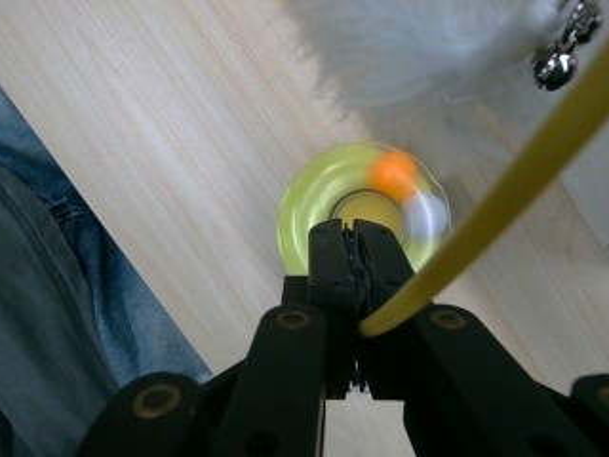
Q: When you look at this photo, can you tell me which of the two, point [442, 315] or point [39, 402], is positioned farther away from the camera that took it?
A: point [39, 402]
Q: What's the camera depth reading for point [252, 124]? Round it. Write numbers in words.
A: ten inches
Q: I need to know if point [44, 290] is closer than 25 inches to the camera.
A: yes
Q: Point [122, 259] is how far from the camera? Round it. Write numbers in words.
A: fourteen inches
